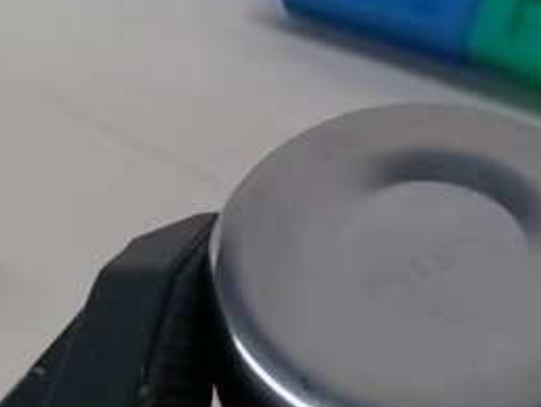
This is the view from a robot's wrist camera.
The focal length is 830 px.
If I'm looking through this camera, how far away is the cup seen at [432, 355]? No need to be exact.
In this image, the depth of the cup seen at [432, 355] is roughly 76 mm.

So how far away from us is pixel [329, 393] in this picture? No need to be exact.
Pixel [329, 393] is at a depth of 74 mm.

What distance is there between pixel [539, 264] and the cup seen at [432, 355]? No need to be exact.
The distance separating pixel [539, 264] and the cup seen at [432, 355] is roughly 16 mm.

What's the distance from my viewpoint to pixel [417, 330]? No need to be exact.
Pixel [417, 330] is at a depth of 78 mm.

